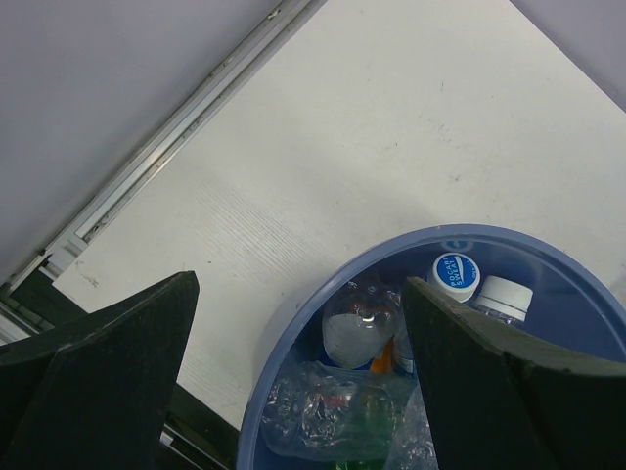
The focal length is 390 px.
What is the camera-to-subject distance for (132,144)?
1.493 ft

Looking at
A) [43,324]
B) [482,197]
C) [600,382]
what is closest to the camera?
[600,382]

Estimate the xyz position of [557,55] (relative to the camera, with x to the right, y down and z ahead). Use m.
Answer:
(0.371, -0.277, 0.572)

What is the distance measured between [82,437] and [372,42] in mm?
549

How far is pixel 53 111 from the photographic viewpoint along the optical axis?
318 mm

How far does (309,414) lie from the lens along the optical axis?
261 millimetres

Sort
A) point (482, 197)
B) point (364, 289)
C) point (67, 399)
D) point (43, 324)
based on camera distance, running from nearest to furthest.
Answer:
point (67, 399) → point (364, 289) → point (43, 324) → point (482, 197)

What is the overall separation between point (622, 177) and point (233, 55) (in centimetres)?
59.2

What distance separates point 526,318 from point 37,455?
0.288m

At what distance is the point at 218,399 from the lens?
1.394 ft

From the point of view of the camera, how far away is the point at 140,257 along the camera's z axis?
1.399ft

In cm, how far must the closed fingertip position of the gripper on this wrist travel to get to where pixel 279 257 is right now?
30.9

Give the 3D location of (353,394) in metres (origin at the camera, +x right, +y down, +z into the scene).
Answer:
(0.030, 0.110, 0.272)

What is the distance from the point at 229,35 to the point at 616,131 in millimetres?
582

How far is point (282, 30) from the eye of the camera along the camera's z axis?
19.81 inches

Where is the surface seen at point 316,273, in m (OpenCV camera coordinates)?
(0.007, 0.041, 0.463)

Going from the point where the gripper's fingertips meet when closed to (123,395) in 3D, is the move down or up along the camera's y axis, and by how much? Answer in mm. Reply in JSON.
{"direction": "down", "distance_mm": 21}

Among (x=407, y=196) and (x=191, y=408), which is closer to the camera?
(x=191, y=408)

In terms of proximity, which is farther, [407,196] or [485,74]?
[485,74]

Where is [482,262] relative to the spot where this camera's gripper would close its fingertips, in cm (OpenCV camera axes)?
(11.4, -0.2, 9.5)

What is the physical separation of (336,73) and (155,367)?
1.542 ft

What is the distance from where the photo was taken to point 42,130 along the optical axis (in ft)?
1.059

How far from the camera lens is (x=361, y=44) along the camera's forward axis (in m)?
0.511

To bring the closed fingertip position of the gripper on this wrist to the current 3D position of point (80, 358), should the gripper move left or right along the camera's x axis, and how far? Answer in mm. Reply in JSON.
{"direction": "left", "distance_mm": 40}

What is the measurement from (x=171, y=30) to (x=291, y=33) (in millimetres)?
176

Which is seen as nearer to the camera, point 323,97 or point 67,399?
point 67,399

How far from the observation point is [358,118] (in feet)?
1.632
